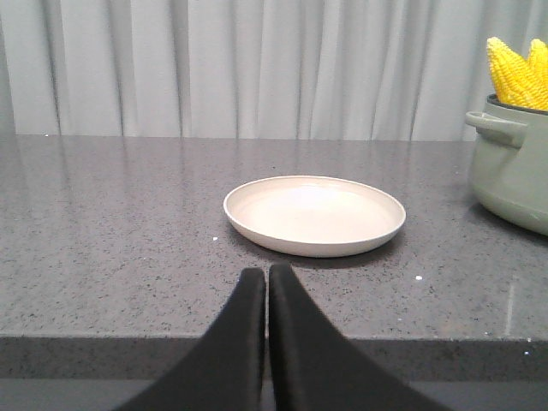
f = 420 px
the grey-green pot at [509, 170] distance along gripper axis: 32.3 cm
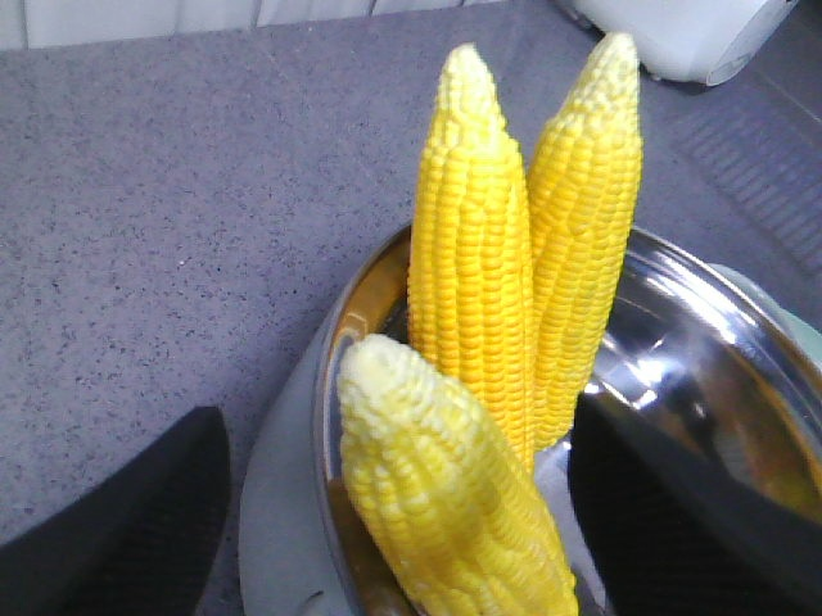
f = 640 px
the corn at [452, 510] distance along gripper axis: 1.7 cm
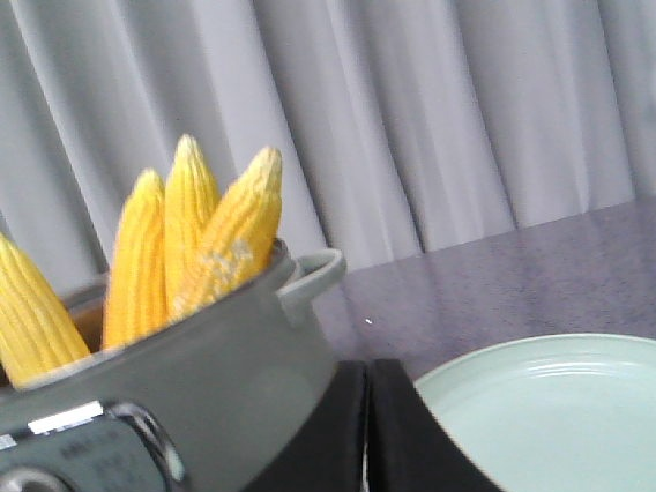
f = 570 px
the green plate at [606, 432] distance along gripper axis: 15.3 cm
